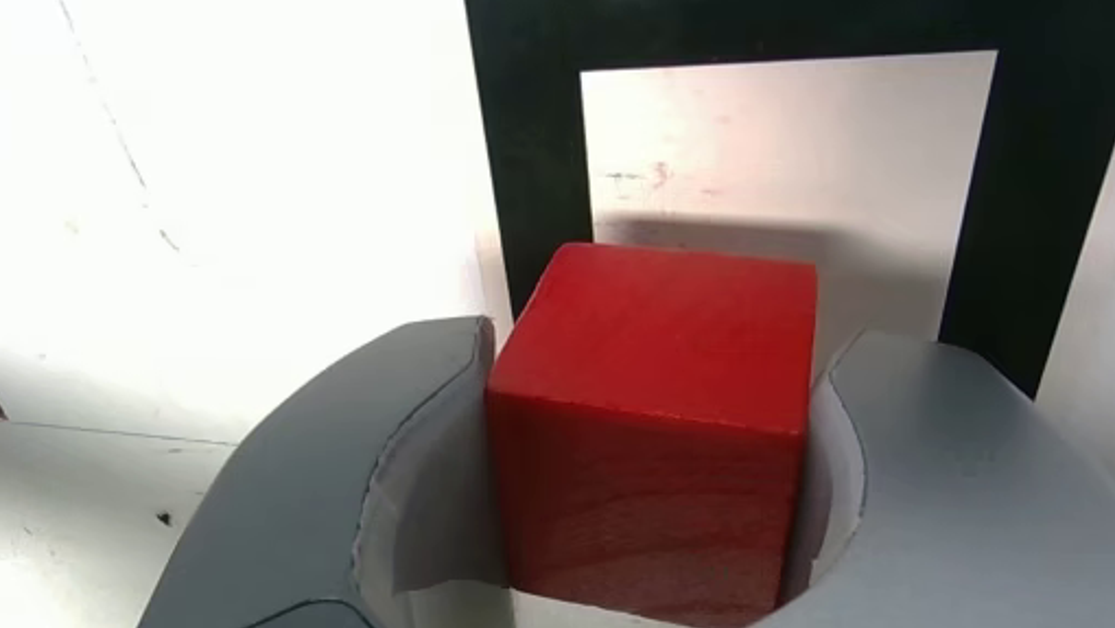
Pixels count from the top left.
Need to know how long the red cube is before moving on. 5.3cm.
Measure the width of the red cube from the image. 3.8cm.
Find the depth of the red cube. 10.2cm.
